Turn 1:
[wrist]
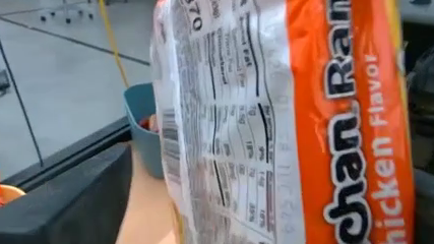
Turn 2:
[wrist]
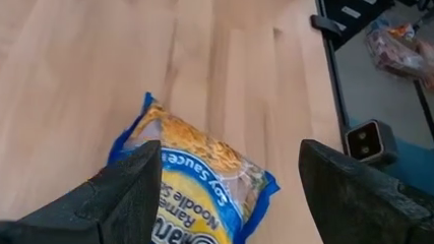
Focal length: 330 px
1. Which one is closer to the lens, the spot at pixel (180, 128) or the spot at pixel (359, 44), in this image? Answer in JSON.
{"estimate": "spot at pixel (180, 128)"}
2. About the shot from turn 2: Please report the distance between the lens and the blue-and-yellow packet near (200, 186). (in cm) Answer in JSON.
{"estimate_cm": 24.2}
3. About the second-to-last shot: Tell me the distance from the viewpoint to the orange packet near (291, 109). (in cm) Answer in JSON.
{"estimate_cm": 6.3}
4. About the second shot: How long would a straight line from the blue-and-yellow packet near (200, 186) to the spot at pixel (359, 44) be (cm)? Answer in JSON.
{"estimate_cm": 231.6}
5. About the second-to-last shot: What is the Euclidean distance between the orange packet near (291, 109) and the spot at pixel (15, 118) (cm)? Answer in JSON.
{"estimate_cm": 249.1}
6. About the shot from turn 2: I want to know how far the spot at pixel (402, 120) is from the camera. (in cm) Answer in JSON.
{"estimate_cm": 205.4}
